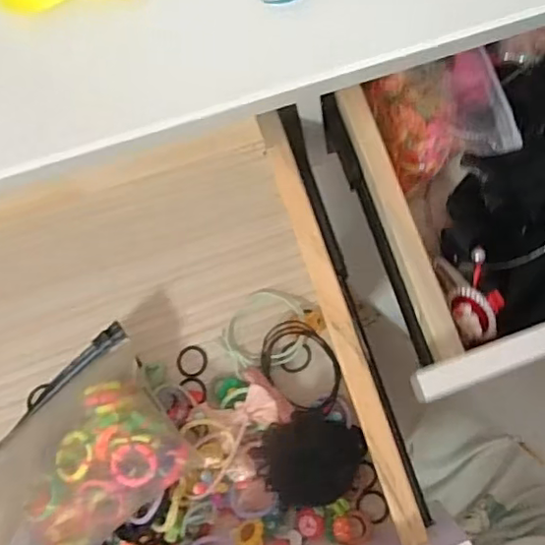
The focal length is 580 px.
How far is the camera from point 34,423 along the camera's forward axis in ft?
1.311

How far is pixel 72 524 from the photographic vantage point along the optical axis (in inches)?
14.46

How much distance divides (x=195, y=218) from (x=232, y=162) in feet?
0.156

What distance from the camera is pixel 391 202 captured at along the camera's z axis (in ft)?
1.148

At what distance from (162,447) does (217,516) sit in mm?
68

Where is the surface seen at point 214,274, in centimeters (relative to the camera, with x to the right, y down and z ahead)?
(-3.7, 0.1, 42.2)

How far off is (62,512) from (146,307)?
13.2 centimetres

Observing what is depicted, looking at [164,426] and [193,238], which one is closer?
[164,426]

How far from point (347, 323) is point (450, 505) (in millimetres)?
232

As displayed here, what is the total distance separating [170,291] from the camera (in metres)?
0.427

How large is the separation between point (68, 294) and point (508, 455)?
1.243 feet

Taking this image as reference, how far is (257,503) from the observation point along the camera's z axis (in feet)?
1.249

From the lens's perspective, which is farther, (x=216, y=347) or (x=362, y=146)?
(x=216, y=347)

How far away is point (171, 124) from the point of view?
13.43 inches

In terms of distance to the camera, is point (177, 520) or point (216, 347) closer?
point (177, 520)

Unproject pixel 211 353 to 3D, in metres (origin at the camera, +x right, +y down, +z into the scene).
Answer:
(-0.038, 0.054, 0.410)

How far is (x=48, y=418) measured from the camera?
394 millimetres

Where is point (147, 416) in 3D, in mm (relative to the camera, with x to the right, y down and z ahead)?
(-71, 86, 370)

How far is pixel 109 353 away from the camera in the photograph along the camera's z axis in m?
0.389

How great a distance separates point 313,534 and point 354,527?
1.03 inches

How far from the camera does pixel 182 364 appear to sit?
16.18 inches
